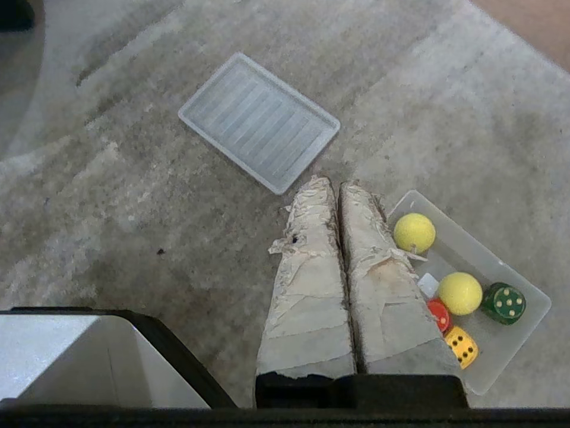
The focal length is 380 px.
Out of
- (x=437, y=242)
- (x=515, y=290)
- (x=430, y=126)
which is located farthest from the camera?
(x=430, y=126)

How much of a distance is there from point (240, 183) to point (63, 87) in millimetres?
432

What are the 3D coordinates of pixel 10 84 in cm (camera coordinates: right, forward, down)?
(-56.5, 80.5, -26.6)

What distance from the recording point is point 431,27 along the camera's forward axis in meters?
0.746

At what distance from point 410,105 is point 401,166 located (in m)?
0.126

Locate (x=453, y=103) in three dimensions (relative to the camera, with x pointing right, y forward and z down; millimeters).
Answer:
(314, 697, -207)

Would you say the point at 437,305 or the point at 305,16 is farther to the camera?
the point at 305,16

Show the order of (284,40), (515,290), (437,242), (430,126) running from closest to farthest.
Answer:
(515,290) → (437,242) → (430,126) → (284,40)

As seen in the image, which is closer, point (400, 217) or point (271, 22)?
point (400, 217)

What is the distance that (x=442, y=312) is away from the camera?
21.71 inches

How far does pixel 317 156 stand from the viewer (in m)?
0.694

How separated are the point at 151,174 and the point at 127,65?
25.1cm

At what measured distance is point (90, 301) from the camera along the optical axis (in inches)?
26.15

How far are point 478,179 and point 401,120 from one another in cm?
17.3

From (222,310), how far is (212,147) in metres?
0.299

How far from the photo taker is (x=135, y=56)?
79.3 cm

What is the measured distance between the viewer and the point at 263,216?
674 mm

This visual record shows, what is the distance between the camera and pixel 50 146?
2.476 feet

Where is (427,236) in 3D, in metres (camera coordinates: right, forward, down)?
(0.221, 0.579, 0.036)

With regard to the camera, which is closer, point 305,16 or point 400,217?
point 400,217

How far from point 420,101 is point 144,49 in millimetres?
566

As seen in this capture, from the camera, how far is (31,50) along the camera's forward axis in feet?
2.702

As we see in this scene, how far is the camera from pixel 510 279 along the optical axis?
549 mm
